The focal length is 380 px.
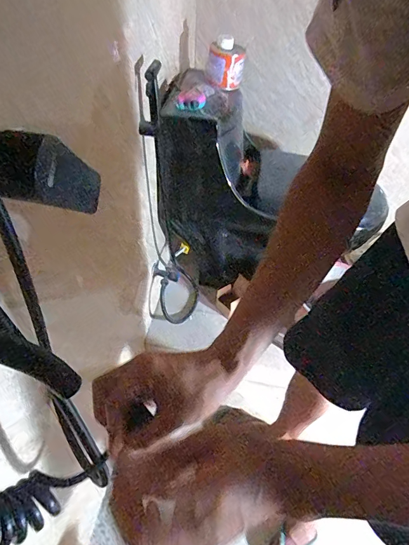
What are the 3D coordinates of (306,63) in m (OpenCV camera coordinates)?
(0.341, -0.700, 1.274)

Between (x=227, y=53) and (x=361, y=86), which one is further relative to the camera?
(x=227, y=53)

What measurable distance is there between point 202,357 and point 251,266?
1.01m

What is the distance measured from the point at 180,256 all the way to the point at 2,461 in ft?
2.76

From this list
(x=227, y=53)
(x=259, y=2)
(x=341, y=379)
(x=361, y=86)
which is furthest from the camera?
(x=259, y=2)

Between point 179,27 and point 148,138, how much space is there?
39.6 centimetres

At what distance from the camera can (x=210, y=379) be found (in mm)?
337

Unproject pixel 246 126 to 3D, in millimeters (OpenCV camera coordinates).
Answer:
(147, -509, 1329)

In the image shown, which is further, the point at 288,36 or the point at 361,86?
the point at 288,36

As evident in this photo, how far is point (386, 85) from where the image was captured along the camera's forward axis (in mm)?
305

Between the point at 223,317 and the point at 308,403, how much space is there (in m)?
0.54

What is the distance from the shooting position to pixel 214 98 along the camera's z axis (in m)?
1.02

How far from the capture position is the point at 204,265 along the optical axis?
1.30 m

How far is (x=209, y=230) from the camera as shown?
4.140ft

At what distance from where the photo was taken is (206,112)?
93.9cm

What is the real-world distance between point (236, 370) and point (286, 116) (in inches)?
47.57

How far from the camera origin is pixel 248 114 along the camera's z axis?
1.31m

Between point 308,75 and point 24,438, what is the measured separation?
4.359ft

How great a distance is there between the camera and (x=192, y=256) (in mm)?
1272

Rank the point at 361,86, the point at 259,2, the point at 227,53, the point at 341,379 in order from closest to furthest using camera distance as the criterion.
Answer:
the point at 361,86
the point at 341,379
the point at 227,53
the point at 259,2

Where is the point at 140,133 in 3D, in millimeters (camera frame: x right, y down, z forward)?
(-142, -309, 847)

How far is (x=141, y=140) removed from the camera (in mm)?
858

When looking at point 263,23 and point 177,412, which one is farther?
point 263,23
